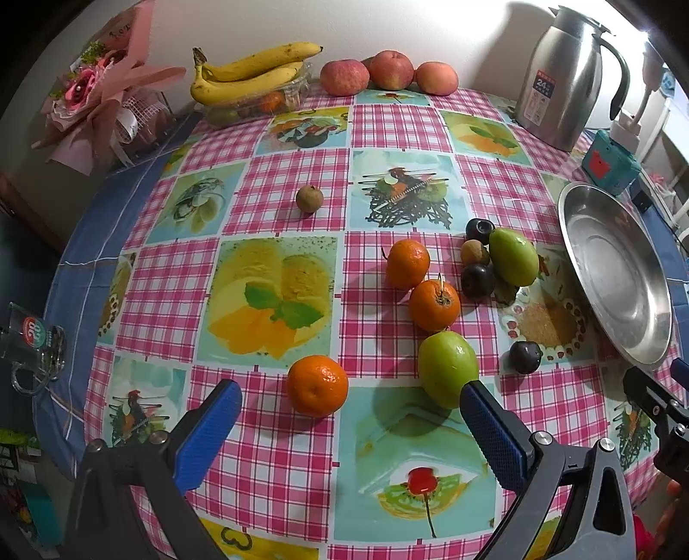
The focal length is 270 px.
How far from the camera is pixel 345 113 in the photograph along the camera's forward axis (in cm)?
30.3

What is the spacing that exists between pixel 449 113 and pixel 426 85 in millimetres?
84

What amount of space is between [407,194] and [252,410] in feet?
0.768

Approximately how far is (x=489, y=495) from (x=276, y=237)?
0.276 metres

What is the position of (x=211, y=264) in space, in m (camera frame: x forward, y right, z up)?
(0.225, -0.131, 0.037)

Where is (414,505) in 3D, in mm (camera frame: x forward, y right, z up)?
(136, 44, -136)

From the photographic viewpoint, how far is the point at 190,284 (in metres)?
0.219

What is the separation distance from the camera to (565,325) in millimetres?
180

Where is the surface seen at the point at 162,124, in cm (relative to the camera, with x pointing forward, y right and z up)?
(34.3, -37.9, 36.5)

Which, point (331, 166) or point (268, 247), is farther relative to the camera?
point (331, 166)

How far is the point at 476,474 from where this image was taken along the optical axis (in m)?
0.141

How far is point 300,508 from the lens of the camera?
13.9 cm

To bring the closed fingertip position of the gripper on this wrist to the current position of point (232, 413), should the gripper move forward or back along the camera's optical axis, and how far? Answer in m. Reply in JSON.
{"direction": "back", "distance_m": 0.032}

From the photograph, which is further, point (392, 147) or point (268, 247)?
point (392, 147)

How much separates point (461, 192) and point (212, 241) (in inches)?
10.16

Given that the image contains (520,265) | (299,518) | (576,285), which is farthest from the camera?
(576,285)

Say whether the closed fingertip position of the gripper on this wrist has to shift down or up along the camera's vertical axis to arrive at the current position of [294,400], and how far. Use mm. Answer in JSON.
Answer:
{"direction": "down", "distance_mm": 24}

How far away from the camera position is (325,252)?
22.1 cm

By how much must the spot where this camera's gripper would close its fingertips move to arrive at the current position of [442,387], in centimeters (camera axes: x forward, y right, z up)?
(1.5, 5.5, -1.5)

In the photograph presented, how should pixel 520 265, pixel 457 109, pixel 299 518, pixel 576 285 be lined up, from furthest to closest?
pixel 457 109 → pixel 576 285 → pixel 520 265 → pixel 299 518

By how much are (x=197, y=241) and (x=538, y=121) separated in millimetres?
510

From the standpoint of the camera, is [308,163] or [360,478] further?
[308,163]

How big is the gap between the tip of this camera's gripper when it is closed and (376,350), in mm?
60

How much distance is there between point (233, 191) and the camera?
0.855 ft

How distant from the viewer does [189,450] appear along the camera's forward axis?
0.202ft

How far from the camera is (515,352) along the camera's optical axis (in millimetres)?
164

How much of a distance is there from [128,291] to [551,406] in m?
0.432
